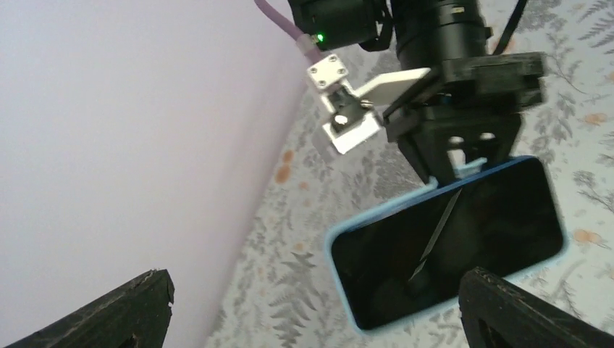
Q: Determine whether the light blue case at 468,172 must move left or right to become horizontally centred in the image.
A. right
B. left
A: B
Q: Select left or right: which side of the phone is the hand on in the photo?
A. right
B. left
A: B
Q: Would a 0.06 meters advance of the gripper leave its fingertips short of the spot where they're even with the phone?
A. No
B. Yes
A: B
